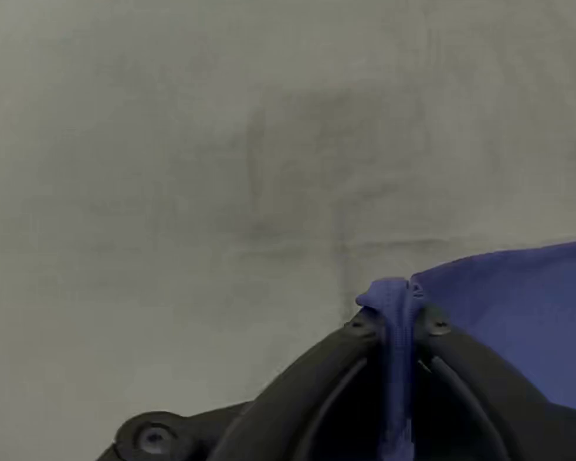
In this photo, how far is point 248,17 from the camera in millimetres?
258

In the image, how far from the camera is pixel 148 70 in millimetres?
266

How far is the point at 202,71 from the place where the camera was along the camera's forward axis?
0.253 metres

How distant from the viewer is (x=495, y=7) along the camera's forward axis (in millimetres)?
217

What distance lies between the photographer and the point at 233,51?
0.249 meters

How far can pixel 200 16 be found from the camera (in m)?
0.270
